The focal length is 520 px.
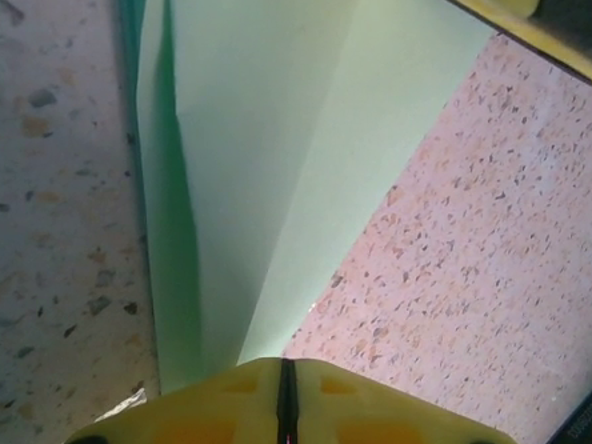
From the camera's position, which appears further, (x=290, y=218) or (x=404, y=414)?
(x=290, y=218)

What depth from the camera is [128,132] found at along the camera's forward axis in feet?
0.225

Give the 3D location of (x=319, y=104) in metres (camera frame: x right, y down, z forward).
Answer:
(0.004, -0.020, 0.090)

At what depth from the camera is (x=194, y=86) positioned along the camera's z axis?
72 millimetres

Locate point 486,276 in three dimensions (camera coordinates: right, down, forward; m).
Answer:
(0.060, 0.017, 0.168)

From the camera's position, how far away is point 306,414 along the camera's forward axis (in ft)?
0.230

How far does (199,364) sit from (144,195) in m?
0.037

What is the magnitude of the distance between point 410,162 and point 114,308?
0.227ft

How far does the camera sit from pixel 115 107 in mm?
66

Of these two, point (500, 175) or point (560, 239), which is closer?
point (500, 175)

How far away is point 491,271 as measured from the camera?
16.9 cm

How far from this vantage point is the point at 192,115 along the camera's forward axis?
7.4 centimetres

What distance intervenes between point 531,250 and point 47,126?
16.9 centimetres

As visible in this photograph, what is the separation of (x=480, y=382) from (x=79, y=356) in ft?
0.553

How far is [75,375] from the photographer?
79 millimetres

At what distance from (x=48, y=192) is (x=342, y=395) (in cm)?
4.9

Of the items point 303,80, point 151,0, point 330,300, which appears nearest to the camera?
point 151,0

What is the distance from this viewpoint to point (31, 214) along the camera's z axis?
6.5 cm

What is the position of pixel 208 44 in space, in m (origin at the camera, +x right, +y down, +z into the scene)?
(-0.012, -0.025, 0.071)

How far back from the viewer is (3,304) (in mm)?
67

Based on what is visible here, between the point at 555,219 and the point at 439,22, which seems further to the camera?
the point at 555,219

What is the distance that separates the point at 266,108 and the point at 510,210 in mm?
106

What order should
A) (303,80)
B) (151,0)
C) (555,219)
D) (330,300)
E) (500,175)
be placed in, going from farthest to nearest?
(555,219), (500,175), (330,300), (303,80), (151,0)
